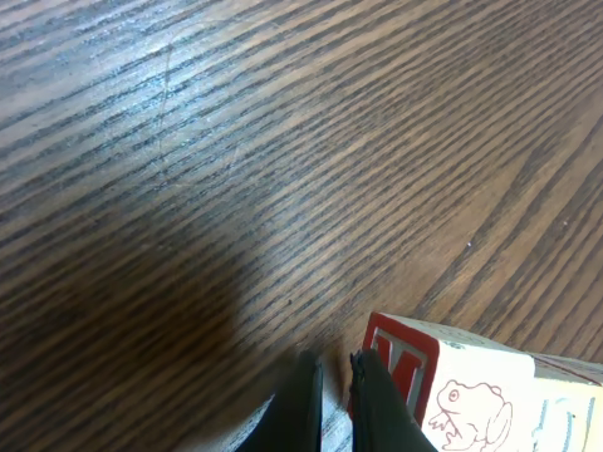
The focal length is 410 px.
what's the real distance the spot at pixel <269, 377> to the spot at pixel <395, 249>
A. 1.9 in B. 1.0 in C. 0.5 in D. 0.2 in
A. 1.9 in
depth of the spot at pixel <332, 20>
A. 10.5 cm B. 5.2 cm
A. 10.5 cm
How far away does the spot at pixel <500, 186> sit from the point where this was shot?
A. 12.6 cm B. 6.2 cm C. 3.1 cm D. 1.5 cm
A. 12.6 cm
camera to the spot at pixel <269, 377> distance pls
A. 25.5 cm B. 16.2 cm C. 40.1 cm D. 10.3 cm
D. 10.3 cm
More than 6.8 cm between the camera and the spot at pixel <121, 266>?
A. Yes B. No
A. Yes
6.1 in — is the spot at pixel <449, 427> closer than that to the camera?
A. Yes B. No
A. Yes
